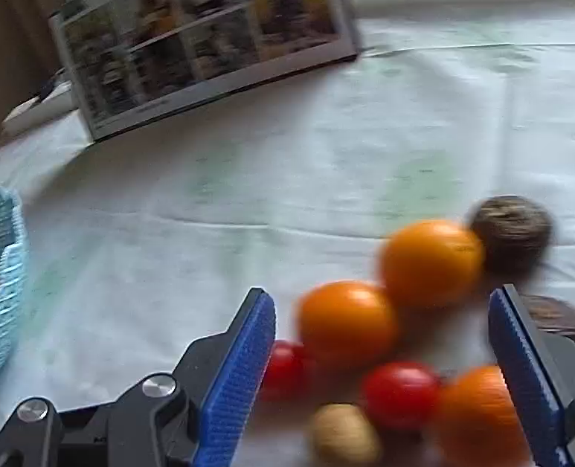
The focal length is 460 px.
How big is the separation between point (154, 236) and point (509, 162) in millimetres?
227

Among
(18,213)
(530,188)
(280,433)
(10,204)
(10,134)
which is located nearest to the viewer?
(280,433)

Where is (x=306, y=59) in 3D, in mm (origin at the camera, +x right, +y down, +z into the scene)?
(13, -148, 372)

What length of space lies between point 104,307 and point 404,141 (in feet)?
0.71

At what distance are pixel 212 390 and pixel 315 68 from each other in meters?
0.34

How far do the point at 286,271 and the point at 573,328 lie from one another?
144 millimetres

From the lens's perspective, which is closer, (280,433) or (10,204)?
(280,433)

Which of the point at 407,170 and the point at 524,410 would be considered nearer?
the point at 524,410

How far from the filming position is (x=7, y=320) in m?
0.25

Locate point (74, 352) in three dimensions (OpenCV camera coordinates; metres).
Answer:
(-0.134, 0.076, 0.257)

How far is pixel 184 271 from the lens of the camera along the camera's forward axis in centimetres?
26.7

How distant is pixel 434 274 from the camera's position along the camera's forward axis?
169 mm

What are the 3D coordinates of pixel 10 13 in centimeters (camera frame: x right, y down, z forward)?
(-65.7, -45.2, 81.0)

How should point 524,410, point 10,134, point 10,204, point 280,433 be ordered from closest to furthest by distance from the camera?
point 524,410
point 280,433
point 10,204
point 10,134

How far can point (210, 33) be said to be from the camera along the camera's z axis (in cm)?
37.4

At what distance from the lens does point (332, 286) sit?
0.18m

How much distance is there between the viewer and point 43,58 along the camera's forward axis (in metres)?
0.87

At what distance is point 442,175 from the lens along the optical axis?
0.782 feet

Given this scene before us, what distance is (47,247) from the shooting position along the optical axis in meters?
0.35

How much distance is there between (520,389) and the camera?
8.3 centimetres

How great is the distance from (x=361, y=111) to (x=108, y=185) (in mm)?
223

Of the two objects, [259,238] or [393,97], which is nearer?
[259,238]

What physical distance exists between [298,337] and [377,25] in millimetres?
317
